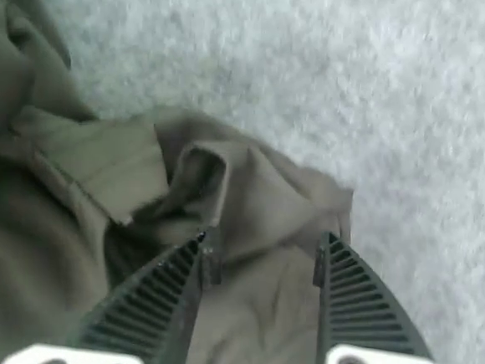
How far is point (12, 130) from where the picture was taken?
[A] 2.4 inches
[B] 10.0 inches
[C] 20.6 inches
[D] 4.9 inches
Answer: [D]
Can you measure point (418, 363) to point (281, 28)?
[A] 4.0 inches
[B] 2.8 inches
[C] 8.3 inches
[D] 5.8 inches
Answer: [D]
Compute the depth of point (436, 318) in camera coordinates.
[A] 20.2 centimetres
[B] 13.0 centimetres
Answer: [A]
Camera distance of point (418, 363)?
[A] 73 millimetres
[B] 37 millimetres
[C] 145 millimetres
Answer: [A]
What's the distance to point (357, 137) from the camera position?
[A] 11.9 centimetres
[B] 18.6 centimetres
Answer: [B]
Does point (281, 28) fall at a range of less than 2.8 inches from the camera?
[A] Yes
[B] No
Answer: [B]
